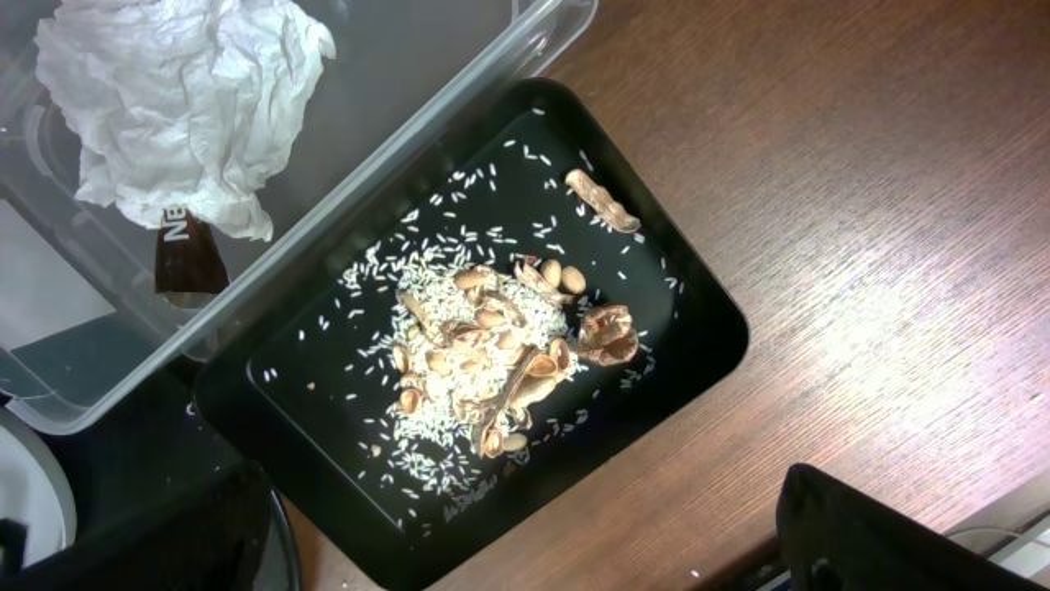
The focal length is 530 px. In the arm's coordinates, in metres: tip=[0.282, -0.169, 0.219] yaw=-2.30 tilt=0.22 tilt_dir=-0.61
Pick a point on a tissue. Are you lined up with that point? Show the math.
Tissue: pixel (176, 76)
Spot straight below the gripper: (533, 273)
Error right in the image ≈ -0.162 m
Error up in the image ≈ 0.100 m
Image right, in the arm's axes = (cos(yaw), sin(yaw)) = (cos(-2.30), sin(-2.30)) = (-0.666, -0.746)
Image up, in the arm's axes = (-sin(yaw), cos(yaw)) = (0.746, -0.666)
Move = error right × image right + error up × image up = -0.162 × (-0.666, -0.746) + 0.100 × (0.746, -0.666) = (0.182, 0.054) m
New position = tip + move = (0.282, -0.169) + (0.182, 0.054) = (0.464, -0.115) m
Length of the move = √(0.182² + 0.054²) = 0.190 m
Lined up (within 0.02 m)? 0.190 ≥ 0.02, so no
